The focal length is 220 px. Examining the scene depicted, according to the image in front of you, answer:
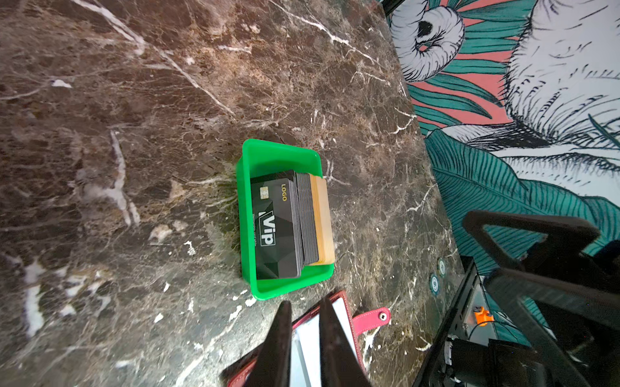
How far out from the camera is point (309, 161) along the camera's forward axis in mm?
249

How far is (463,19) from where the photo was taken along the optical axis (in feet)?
1.741

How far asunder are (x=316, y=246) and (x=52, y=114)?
22.4cm

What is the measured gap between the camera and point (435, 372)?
37.2 cm

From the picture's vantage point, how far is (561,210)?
1.574ft

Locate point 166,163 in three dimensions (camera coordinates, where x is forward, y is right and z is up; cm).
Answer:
(18.9, -11.9, 1.9)

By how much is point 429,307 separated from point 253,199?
41.6cm

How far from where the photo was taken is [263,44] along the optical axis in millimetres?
287

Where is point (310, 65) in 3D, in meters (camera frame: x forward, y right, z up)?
(0.339, 0.011, 0.178)

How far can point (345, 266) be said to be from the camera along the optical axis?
0.990 ft

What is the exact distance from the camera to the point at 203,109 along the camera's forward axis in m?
0.219

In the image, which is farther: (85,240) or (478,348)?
(478,348)

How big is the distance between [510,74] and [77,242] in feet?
2.501

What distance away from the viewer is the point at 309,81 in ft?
1.085

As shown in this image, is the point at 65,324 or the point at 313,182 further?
the point at 313,182

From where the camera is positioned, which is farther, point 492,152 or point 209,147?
point 492,152

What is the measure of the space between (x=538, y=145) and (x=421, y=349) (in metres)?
0.486

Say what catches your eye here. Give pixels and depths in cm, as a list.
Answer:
- credit cards (274,227): 20.6 cm
